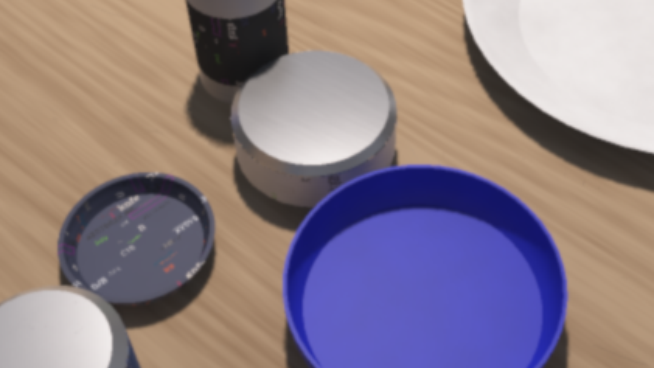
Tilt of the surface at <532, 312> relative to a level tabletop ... 0°
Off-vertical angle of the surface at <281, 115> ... 90°
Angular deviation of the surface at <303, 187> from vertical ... 0°
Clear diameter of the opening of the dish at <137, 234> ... 6.9 cm
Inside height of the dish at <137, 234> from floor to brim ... 1.0 cm
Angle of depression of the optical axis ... 54°
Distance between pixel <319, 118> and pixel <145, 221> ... 10.0 cm
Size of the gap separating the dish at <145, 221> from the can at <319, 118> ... 2.5 cm
